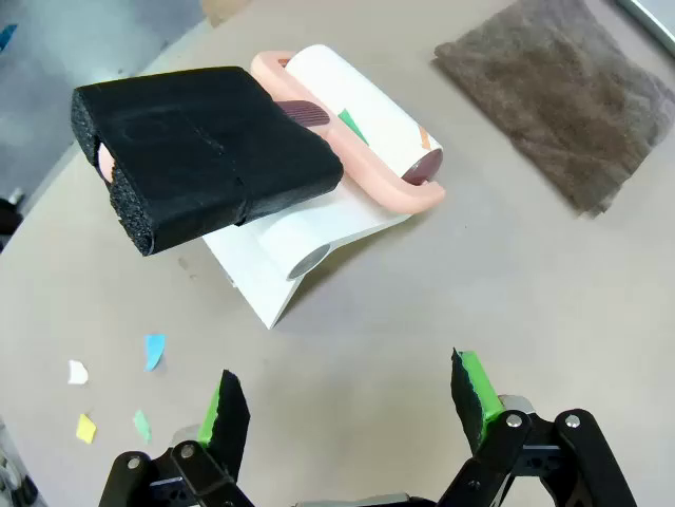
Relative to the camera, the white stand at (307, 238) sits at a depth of 6.0 in.
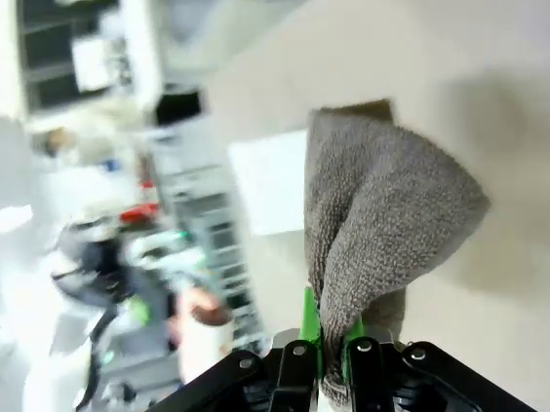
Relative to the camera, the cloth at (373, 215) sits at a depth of 4.8 in.
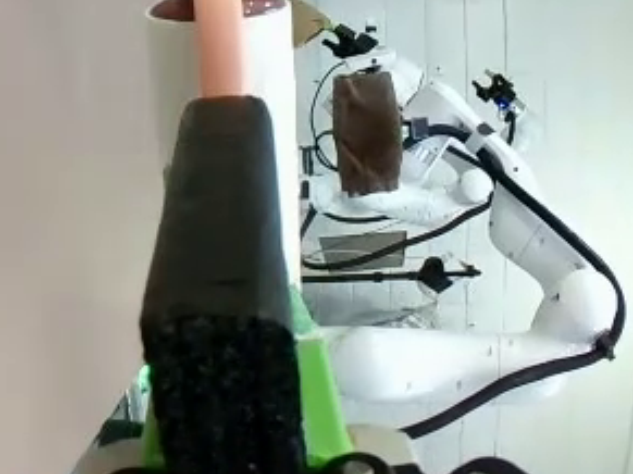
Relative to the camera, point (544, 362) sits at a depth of 45.2 in.
